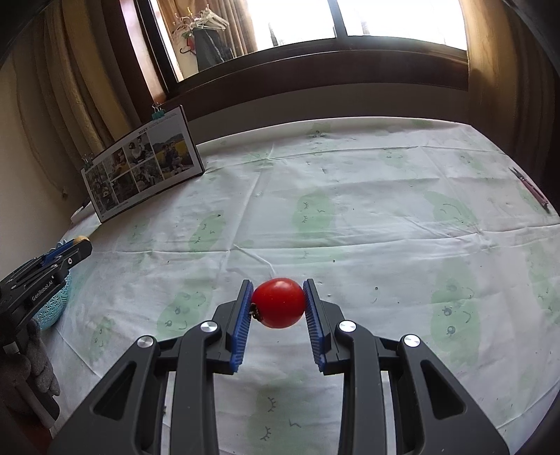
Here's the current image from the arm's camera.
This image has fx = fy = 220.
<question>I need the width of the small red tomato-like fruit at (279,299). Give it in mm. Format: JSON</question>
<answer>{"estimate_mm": 25}</answer>
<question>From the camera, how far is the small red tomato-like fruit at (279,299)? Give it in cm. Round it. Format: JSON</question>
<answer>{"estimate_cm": 10}</answer>
